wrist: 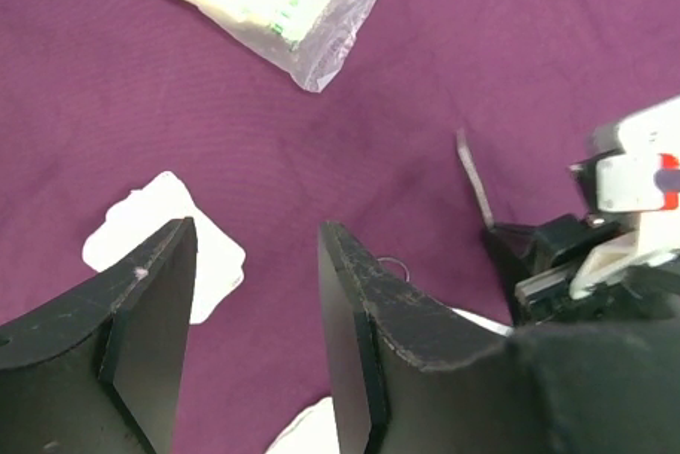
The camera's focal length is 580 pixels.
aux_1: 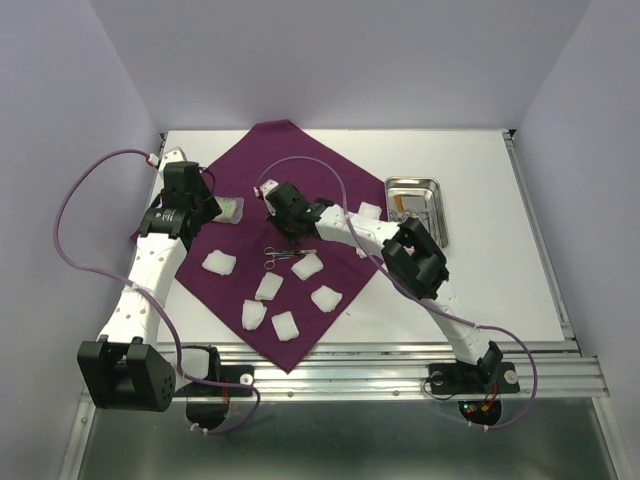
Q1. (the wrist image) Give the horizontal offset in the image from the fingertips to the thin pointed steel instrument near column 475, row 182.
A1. 5.1 inches to the right

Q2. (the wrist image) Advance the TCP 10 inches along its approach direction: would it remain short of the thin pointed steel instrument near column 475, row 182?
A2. no

